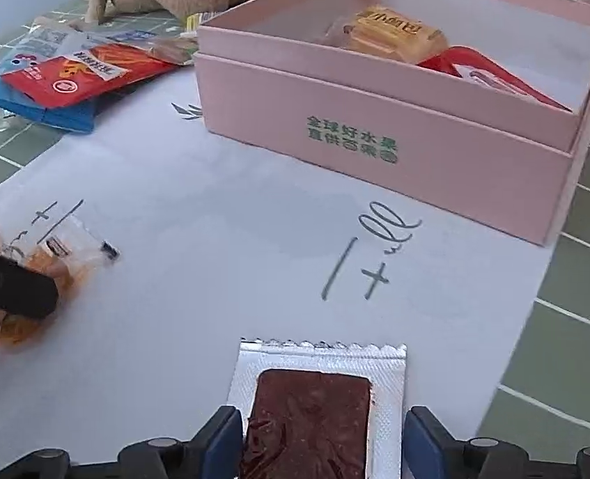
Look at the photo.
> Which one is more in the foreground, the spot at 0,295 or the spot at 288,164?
spot at 0,295
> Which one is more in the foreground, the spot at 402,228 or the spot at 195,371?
spot at 195,371
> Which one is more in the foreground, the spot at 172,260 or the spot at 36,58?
spot at 172,260
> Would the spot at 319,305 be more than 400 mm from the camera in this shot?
No.
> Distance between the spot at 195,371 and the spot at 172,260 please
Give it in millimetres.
62
